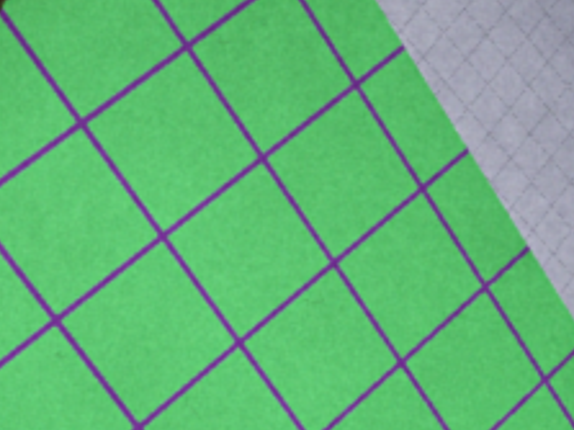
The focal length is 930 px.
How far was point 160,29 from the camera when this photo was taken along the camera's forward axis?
202 mm

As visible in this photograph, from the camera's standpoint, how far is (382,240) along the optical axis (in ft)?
0.728

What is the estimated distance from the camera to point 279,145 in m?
0.212

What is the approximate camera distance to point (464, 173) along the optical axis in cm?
23.3

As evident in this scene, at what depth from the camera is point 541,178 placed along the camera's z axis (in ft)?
0.800

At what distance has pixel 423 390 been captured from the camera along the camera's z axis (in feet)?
0.736

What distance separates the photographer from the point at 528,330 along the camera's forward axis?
238 millimetres

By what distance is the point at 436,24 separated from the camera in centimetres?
23.3

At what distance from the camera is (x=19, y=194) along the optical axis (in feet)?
0.613
